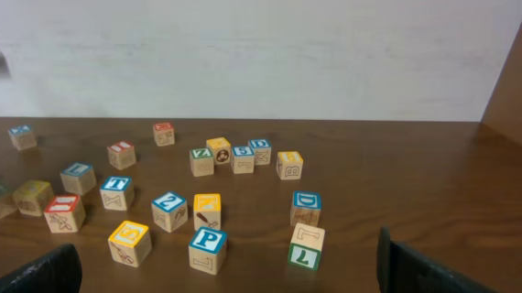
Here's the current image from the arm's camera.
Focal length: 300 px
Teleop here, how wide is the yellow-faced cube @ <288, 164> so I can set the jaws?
approx. 3.7 cm
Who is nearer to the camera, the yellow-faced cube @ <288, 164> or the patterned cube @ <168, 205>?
the patterned cube
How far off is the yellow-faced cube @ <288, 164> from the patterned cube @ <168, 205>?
approx. 18.5 cm
